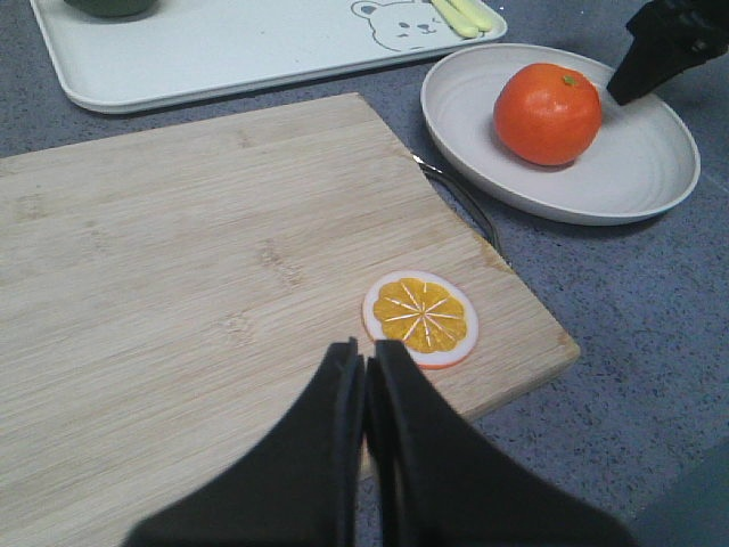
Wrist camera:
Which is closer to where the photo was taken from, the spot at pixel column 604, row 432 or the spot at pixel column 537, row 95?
spot at pixel column 604, row 432

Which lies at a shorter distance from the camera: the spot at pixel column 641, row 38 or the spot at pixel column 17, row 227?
spot at pixel column 17, row 227

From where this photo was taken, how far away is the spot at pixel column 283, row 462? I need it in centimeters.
7.3

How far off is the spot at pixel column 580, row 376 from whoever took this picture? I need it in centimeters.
28.7

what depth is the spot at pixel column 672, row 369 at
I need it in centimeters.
29.7

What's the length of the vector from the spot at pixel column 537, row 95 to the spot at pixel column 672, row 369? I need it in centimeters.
18.7

